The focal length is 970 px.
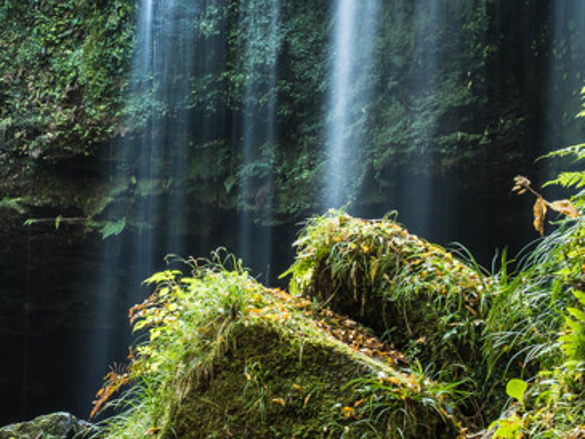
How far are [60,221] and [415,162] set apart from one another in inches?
176

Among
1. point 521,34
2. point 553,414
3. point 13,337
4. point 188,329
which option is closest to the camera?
point 553,414

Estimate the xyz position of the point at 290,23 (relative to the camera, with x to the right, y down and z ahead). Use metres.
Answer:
(-0.05, -2.21, 11.17)

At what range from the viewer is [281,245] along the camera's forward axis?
37.1 feet

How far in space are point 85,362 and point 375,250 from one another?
8.26 meters

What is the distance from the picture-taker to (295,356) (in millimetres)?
4717

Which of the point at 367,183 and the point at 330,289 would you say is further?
the point at 367,183

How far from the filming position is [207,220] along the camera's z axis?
38.0ft

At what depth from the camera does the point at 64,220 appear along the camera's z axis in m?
11.9

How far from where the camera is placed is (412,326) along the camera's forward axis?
18.0 feet

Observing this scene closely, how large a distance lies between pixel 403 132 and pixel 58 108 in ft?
13.9

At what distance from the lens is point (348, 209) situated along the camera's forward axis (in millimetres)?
10746

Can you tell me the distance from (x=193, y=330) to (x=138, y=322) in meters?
1.14

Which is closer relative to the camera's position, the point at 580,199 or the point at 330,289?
the point at 580,199

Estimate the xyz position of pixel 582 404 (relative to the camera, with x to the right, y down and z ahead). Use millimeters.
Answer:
(1136, 741, 4002)

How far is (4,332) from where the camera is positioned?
13.2 metres

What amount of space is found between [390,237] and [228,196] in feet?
19.3

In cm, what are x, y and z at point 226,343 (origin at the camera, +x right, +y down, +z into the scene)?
(-33, 62, 477)

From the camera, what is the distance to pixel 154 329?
5364 millimetres

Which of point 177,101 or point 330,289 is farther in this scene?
point 177,101

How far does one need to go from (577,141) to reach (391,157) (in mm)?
1833

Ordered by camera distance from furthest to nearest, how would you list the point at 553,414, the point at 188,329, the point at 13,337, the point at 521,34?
the point at 13,337 → the point at 521,34 → the point at 188,329 → the point at 553,414

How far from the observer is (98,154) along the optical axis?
11.8 m
